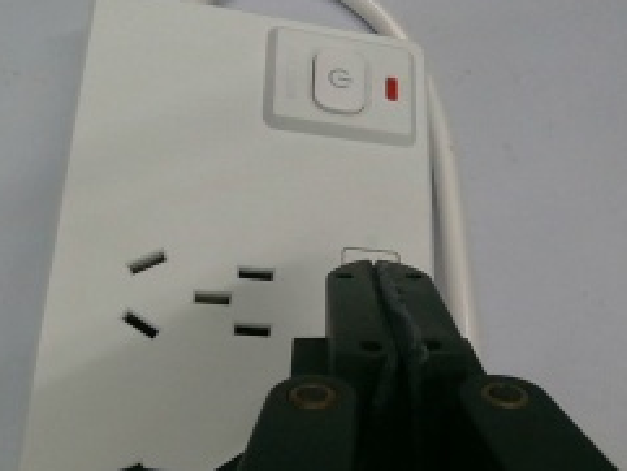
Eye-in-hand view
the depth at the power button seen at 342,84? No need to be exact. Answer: About 5 inches.
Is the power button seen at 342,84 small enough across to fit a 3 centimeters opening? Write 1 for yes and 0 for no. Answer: 1
